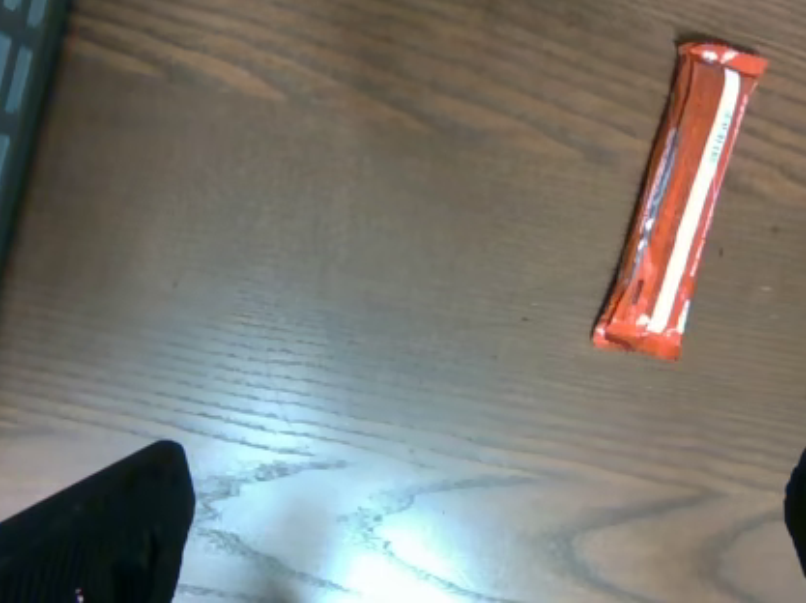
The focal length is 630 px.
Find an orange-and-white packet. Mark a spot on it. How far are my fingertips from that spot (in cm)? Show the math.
Where the fingertips would meet: pixel (478, 478), depth ≈ 9.5 cm
Orange-and-white packet: pixel (642, 321), depth ≈ 34.9 cm
Ahead = object depth − fingertip depth = 34.9 − 9.5 = 25.4 cm
Right of the fingertips ≈ 8.9 cm
Down from the fingertips ≈ 0.2 cm
Straight-line distance = √(ahead² + right² + down²) = √(25.4² + 8.9² + 0.2²) = 26.9 cm
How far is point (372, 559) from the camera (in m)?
0.343
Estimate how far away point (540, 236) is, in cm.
35.1
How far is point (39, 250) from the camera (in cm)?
30.2
